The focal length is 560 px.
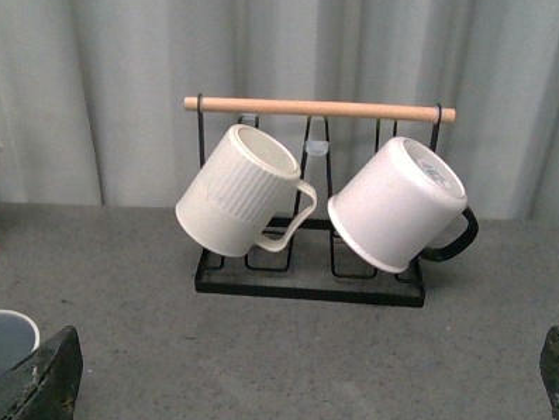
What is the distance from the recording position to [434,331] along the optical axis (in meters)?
0.516

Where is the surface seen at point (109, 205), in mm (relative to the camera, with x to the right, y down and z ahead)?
(-220, -6, 714)

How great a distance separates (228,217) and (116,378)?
0.537ft

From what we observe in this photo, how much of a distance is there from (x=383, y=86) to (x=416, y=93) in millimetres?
39

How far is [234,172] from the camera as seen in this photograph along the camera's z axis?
1.555ft

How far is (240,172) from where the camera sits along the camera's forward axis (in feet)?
1.546

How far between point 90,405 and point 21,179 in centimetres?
36.0

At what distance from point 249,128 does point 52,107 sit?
262mm

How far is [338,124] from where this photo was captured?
0.577m

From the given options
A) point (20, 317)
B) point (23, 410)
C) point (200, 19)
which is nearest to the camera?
point (23, 410)

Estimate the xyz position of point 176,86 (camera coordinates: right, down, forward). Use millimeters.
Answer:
(-114, -136, 614)

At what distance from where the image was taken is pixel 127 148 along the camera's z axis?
0.669 meters

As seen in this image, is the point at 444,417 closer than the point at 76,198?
Yes

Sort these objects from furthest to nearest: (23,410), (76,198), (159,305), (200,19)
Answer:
(76,198)
(200,19)
(159,305)
(23,410)

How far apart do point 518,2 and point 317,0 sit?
211 mm

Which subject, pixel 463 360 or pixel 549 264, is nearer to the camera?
pixel 463 360

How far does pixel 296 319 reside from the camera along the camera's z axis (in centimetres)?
52.6

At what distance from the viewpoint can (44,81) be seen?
608mm

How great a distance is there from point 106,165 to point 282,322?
1.044 feet

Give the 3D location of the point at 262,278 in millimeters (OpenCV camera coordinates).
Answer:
(-18, 70, 573)

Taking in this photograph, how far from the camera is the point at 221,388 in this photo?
0.450 metres

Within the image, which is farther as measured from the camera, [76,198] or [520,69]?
[76,198]

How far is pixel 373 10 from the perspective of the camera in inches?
24.15
